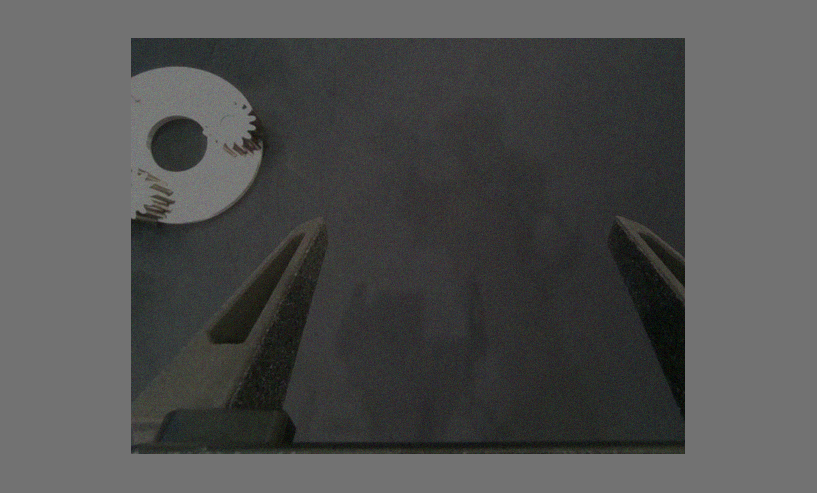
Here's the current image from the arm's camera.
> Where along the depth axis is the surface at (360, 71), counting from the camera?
357 millimeters
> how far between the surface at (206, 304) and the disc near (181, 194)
97 millimeters
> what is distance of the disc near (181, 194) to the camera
334 millimeters
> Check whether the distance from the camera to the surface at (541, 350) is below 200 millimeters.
No
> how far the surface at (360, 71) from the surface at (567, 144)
211 millimeters
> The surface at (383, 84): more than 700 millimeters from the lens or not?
No
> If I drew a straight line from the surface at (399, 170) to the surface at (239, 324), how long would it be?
276 millimeters
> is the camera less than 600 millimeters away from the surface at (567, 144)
Yes
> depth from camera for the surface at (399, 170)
348 millimeters
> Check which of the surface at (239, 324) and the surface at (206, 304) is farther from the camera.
The surface at (206, 304)
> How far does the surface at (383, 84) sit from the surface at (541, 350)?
288 millimeters
